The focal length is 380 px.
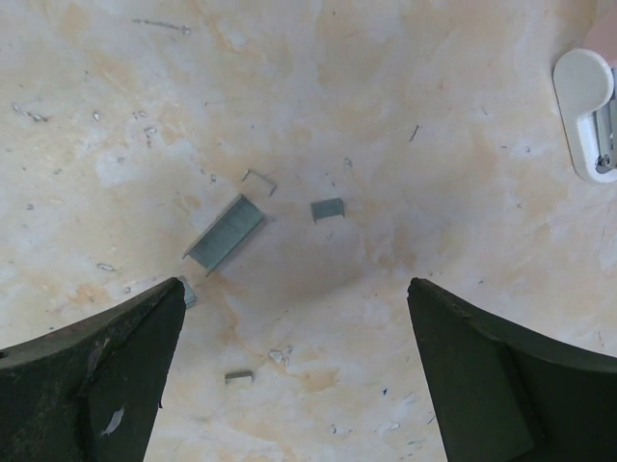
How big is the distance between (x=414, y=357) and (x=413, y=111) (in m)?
0.12

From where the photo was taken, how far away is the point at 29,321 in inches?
6.11

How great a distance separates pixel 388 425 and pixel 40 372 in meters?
0.19

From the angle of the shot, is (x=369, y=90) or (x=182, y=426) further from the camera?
(x=182, y=426)

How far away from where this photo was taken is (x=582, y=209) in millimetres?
184

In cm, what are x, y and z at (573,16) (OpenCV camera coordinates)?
(10.9, -9.0, 15.4)

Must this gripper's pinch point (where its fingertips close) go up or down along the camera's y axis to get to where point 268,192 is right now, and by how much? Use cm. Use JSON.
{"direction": "up", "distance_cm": 3.7}

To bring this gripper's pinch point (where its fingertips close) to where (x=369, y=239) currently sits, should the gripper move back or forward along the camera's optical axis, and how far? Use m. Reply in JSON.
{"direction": "forward", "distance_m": 0.021}

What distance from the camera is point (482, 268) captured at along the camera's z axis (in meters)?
0.18

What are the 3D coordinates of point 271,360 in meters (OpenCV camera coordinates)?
(-0.018, 0.061, 0.181)

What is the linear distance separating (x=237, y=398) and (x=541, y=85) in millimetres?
200

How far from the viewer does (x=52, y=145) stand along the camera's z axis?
0.448ft

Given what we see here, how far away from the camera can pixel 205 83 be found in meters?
0.14

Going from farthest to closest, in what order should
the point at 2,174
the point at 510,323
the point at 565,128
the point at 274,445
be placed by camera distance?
the point at 274,445
the point at 565,128
the point at 2,174
the point at 510,323

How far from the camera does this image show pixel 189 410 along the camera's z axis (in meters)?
0.18

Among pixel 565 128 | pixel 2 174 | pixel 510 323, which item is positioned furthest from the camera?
pixel 565 128

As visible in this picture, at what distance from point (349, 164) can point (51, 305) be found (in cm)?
13.7

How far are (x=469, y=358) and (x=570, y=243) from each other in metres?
0.13

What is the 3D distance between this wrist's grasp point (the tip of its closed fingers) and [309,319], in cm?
3.5

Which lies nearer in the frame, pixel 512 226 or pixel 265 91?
pixel 265 91

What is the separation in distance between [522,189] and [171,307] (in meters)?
0.16

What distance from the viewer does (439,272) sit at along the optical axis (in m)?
0.18

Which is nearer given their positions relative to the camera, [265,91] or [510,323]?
[510,323]

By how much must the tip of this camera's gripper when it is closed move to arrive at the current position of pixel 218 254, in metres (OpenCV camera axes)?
(-0.034, -0.011, 0.011)

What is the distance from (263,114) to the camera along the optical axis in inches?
5.73

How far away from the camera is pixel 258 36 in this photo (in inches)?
5.39

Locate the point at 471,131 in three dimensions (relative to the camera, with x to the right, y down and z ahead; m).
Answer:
(0.071, -0.044, 0.162)
